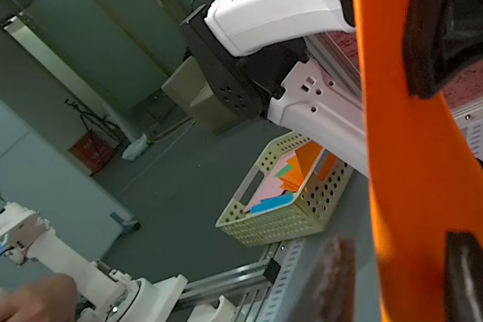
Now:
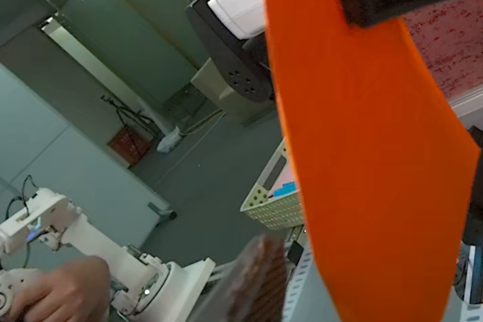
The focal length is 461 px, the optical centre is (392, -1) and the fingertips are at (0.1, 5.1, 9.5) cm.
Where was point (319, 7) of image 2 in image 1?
[387, 78]
